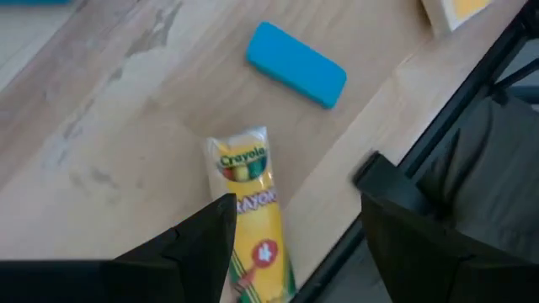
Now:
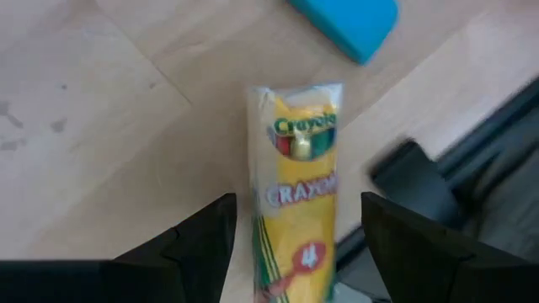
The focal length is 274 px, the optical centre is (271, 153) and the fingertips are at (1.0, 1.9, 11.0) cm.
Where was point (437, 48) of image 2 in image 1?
[379, 87]
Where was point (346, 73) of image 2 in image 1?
[321, 115]
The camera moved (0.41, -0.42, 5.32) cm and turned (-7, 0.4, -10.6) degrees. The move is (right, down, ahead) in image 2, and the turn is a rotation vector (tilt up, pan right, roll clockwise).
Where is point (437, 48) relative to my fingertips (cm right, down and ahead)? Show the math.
In image 1: (379, 87)
Lens distortion: small
With the camera's turn undone = (379, 87) rotated by (7, -0.4, 10.6) degrees = (394, 73)
Parallax in x = 394 - 437 = -43 px
Pixels from centre = 394 - 271 = 123 px
Depth = (focal length * move right - pixels from centre * move ahead) / parallax = (274 * 0.41 - 123 * 5.32) / (-43) = (112.34 - 654.36) / (-43) = -542.02 / (-43) = 12.6 cm
Right of the camera = (x - centre x) * depth / focal length = (437 - 271) * 12.6 / 274 = 7.6 cm
Down from the camera = (y - centre y) * depth / focal length = (48 - 153) * 12.6 / 274 = -4.8 cm
Offset = (right, down, depth) - fingertips = (7.6, -4.8, 12.6) - (1.0, 1.9, 11.0) = (6.6, -6.7, 1.6) cm
Would closing now pinch that exact spot? no
